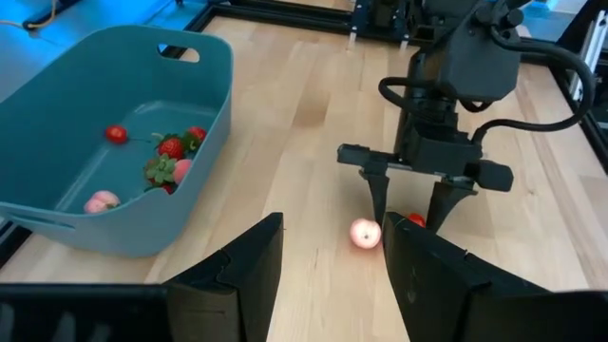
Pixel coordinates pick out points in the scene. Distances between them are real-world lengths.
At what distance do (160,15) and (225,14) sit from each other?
13.7 cm

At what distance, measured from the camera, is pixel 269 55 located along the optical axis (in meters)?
0.587

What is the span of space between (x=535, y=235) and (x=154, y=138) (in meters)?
0.517

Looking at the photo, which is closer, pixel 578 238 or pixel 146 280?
pixel 146 280

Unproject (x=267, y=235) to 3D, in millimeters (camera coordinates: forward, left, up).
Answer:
(85, 11, -17)

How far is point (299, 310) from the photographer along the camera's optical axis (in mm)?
306

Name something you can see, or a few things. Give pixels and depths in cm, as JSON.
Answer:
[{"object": "red cherry", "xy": [117, 135], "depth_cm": 41.1}]

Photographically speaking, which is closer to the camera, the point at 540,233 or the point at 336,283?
the point at 336,283

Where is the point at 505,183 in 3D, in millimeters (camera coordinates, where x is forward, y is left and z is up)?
(317, -207, -10)

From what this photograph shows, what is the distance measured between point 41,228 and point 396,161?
1.145ft

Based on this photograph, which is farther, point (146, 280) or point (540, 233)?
point (540, 233)

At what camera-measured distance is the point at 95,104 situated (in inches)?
15.60

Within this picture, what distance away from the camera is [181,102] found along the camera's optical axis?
0.471m

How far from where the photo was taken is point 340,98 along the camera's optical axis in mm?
519

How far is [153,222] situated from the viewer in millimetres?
286

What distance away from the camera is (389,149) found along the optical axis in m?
0.452

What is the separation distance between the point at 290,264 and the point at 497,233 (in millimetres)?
256

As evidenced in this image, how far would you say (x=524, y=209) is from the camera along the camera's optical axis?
398 millimetres
